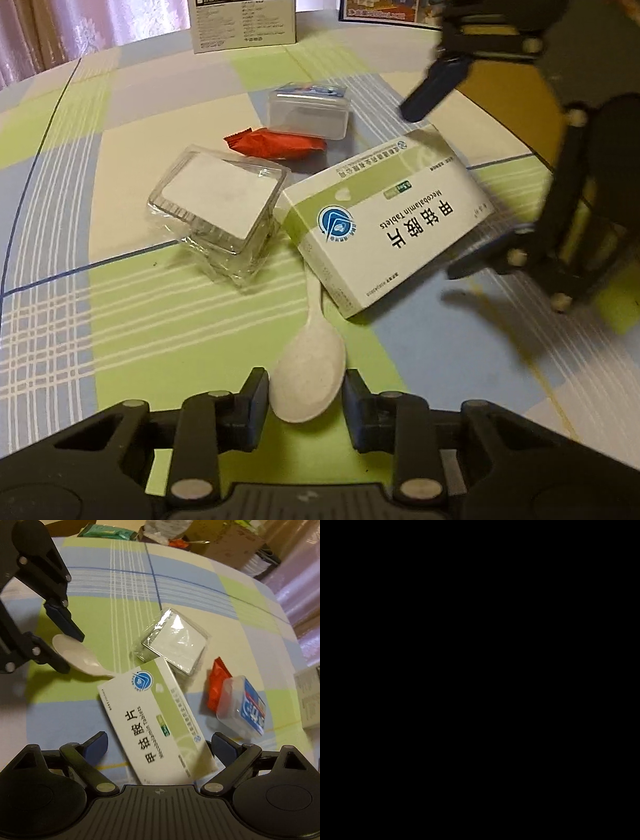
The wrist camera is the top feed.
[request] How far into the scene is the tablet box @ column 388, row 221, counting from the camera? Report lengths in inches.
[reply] 8 in
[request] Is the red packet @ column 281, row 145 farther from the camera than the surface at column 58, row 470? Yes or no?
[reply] yes
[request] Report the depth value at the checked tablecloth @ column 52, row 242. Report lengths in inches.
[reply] 9 in
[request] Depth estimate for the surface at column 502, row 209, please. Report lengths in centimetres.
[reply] 26 cm
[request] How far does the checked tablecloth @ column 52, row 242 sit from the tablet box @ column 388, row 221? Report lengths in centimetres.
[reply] 22 cm
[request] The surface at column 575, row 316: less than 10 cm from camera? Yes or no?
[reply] no
